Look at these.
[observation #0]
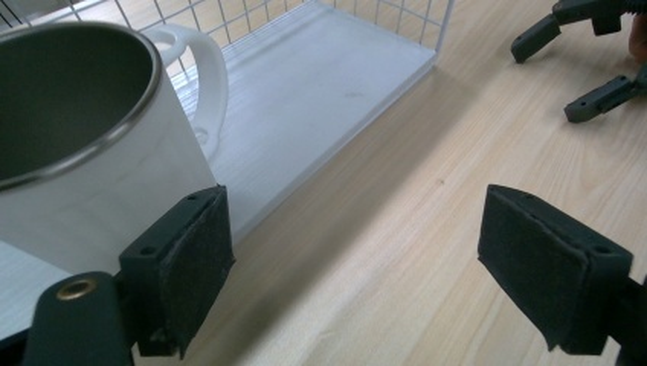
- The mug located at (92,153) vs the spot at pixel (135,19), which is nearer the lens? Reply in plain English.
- It's the mug located at (92,153).
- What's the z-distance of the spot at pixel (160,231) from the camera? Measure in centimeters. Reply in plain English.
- Looks like 7.3cm.
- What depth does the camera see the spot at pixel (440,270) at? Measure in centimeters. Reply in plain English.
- 19.4cm from the camera.
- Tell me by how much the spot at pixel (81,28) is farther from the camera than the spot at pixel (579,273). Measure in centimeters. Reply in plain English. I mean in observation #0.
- Approximately 7.1cm.
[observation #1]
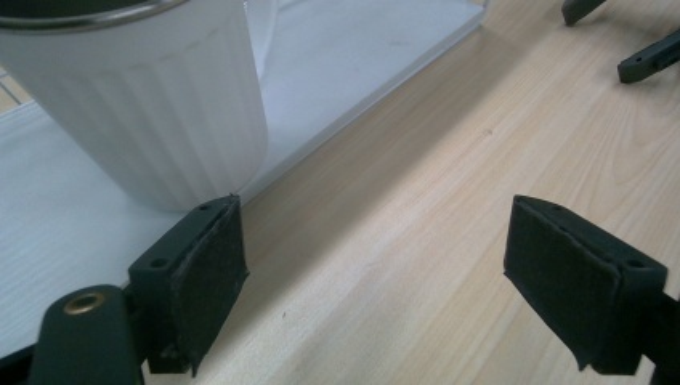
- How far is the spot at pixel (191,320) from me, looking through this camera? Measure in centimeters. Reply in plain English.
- The spot at pixel (191,320) sits about 7.0cm away.
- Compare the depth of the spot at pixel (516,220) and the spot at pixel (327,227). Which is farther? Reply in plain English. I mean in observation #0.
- It would be the spot at pixel (327,227).
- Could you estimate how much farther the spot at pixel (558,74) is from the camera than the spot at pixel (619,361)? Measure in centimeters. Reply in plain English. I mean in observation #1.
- Roughly 20.1cm farther from the camera.
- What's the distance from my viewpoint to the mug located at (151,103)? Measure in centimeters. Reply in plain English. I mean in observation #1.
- The camera is 11.2cm from the mug located at (151,103).
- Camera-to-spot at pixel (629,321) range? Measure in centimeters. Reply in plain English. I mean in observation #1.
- Looks like 6.4cm.
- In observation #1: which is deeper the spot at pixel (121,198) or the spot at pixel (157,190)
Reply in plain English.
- The spot at pixel (121,198) sits farther back.
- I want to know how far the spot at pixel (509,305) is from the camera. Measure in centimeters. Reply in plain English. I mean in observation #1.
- Maybe 16.9cm.
